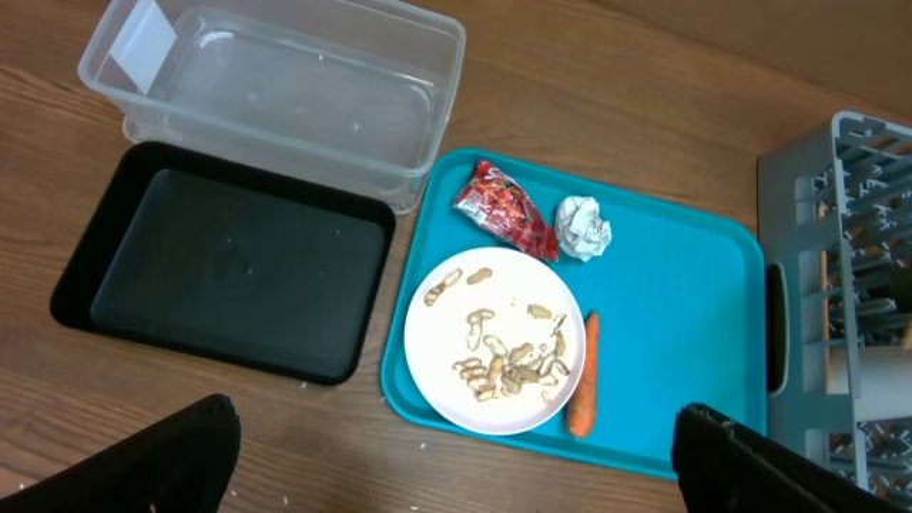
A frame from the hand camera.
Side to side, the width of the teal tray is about 41.2 cm.
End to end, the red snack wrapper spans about 11.8 cm.
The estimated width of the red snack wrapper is 5.4 cm.
